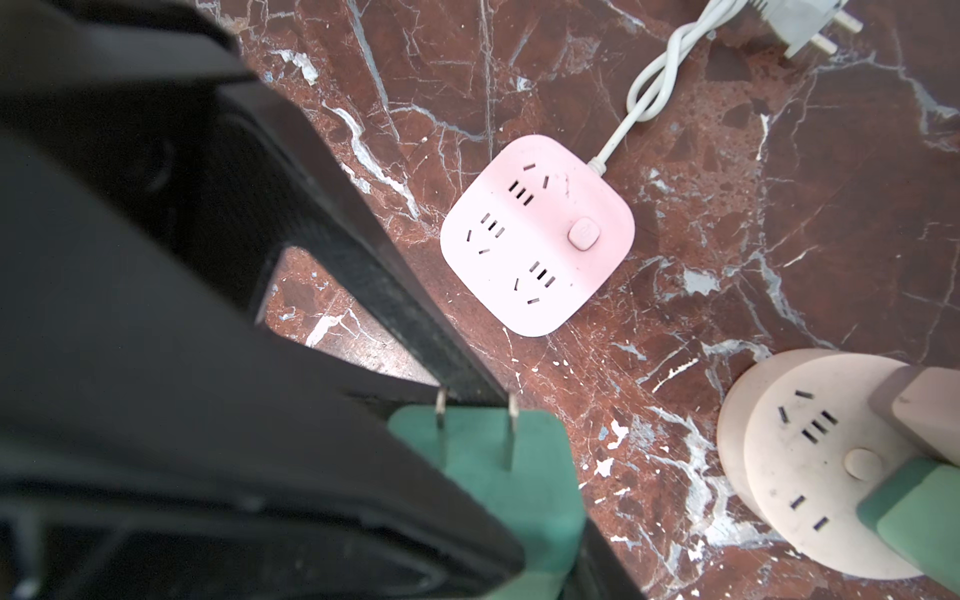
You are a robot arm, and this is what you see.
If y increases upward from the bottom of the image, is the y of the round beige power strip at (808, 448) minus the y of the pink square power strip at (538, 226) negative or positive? negative
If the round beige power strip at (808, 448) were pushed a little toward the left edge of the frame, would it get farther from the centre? no
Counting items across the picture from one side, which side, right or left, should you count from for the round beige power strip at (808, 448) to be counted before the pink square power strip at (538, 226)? right
